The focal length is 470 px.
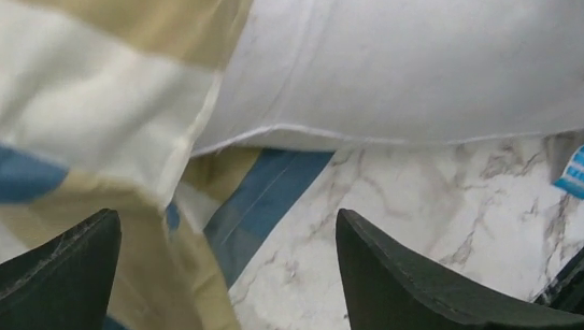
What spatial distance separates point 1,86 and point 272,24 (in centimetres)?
9.3

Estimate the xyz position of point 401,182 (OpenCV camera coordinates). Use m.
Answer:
(0.085, 0.013, 0.376)

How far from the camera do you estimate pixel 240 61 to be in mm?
177

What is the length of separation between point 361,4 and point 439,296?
0.425 feet

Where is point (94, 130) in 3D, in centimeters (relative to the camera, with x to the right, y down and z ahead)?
(-6.4, -1.1, 14.5)

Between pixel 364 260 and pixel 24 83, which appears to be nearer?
pixel 364 260

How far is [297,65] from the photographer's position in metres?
0.19

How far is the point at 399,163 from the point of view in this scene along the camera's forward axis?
380 millimetres

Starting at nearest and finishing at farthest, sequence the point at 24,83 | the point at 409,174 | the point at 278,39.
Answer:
the point at 24,83 → the point at 278,39 → the point at 409,174

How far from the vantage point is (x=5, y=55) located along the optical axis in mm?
131

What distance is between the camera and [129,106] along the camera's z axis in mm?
146

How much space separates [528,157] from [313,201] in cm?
24.7

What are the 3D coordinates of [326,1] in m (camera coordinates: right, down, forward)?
(0.012, -0.061, 0.174)

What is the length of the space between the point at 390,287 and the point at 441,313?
0.02m

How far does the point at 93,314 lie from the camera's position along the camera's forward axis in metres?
0.11

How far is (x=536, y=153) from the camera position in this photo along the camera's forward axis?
0.47 metres

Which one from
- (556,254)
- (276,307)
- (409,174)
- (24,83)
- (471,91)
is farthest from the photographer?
(556,254)

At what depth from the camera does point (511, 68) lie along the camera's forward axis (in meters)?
0.23

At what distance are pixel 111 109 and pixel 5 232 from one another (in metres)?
0.14

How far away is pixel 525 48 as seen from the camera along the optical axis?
22.6 centimetres

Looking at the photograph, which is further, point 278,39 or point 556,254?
point 556,254

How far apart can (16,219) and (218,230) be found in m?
0.12

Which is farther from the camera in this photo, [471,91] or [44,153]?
[471,91]
